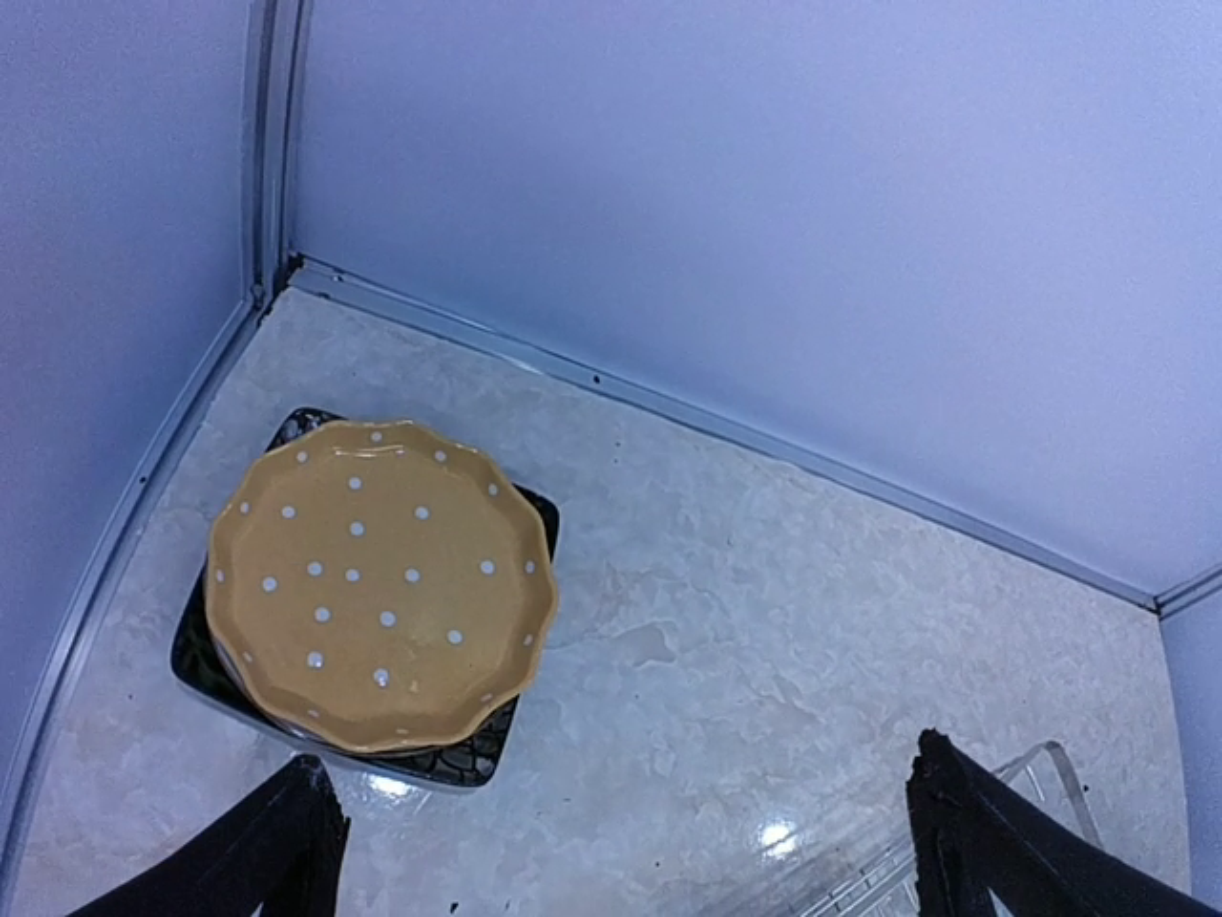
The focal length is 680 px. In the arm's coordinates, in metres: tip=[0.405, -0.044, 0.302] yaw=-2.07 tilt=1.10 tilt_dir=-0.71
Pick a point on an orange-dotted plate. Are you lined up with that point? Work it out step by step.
Orange-dotted plate: pixel (379, 579)
Spot straight below the gripper: (418, 841)
Gap right in the picture: about -0.038 m
Gap up in the picture: about 0.137 m
Picture right, in the arm's axes = (cos(yaw), sin(yaw)) = (cos(-2.07), sin(-2.07)) = (-0.479, -0.878)
Picture up, in the arm's axes = (-sin(yaw), cos(yaw)) = (0.878, -0.479)
Move = gap right * picture right + gap up * picture up = -0.038 * (-0.479, -0.878) + 0.137 * (0.878, -0.479) = (0.138, -0.032) m
Goal = tip + move = (0.405, -0.044) + (0.138, -0.032) = (0.543, -0.076) m
Distance to move = sqrt(0.138^2 + (-0.032)^2) = 0.142 m
Lined up (within 0.02 m)? 0.142 >= 0.02, so no
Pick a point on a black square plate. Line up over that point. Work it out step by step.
Black square plate: pixel (468, 767)
Spot straight below the gripper: (418, 841)
Gap right in the picture: about 0.021 m
Gap up in the picture: about 0.042 m
Picture right, in the arm's axes = (cos(yaw), sin(yaw)) = (cos(-2.07), sin(-2.07)) = (-0.479, -0.878)
Picture up, in the arm's axes = (-sin(yaw), cos(yaw)) = (0.878, -0.479)
Move = gap right * picture right + gap up * picture up = 0.021 * (-0.479, -0.878) + 0.042 * (0.878, -0.479) = (0.027, -0.039) m
Goal = tip + move = (0.405, -0.044) + (0.027, -0.039) = (0.432, -0.083) m
Distance to move = sqrt(0.027^2 + (-0.039)^2) = 0.047 m
Lined up before the move (within 0.02 m)? 0.047 >= 0.02, so no
